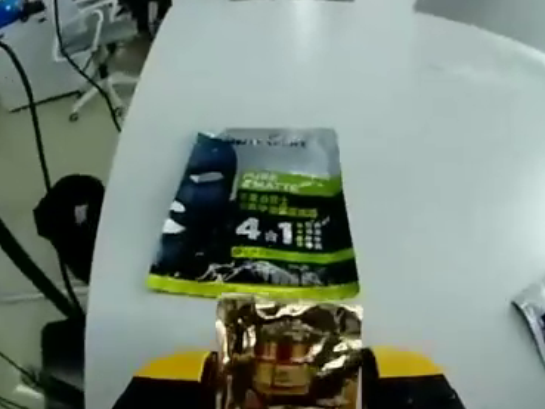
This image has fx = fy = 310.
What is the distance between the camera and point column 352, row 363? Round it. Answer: 9 cm
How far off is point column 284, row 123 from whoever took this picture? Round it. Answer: 28 cm
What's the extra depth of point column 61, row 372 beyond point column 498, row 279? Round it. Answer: 47 cm
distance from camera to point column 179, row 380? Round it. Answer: 8 cm
